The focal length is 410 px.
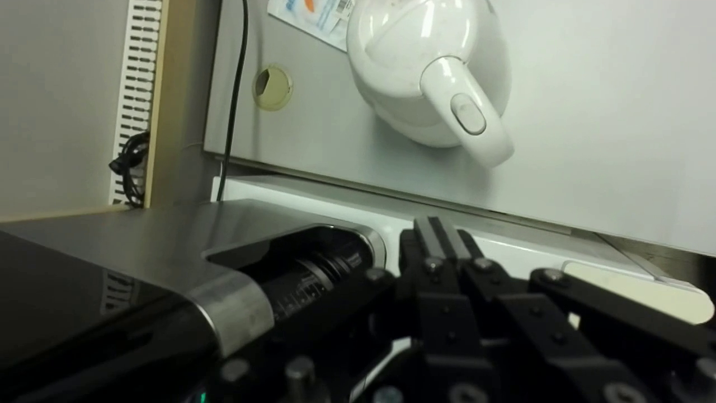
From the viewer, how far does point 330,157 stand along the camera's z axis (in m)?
0.621

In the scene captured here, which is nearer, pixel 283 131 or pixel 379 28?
pixel 379 28

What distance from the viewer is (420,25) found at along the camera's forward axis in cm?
32.5

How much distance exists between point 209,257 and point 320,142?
15.34 inches

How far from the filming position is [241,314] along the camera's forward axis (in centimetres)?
20.2

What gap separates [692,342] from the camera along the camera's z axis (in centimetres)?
9.5

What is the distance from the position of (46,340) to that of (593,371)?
16.7 cm

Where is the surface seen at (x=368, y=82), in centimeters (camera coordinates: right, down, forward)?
(0.9, -10.2, 34.8)

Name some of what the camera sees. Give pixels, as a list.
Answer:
- coffeemaker [140,229]

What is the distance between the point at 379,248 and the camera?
1.328 feet

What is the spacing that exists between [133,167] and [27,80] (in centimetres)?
14.7

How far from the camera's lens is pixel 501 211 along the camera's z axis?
0.550 m

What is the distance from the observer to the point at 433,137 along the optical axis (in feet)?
1.553

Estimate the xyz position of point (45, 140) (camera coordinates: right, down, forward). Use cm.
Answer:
(-38.1, -7.6, 50.1)

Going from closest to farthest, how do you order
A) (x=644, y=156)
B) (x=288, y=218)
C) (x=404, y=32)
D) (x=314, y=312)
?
1. (x=314, y=312)
2. (x=404, y=32)
3. (x=288, y=218)
4. (x=644, y=156)

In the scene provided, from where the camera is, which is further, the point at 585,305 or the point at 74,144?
the point at 74,144

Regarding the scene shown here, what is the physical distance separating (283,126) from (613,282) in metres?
0.486

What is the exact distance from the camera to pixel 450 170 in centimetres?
56.3
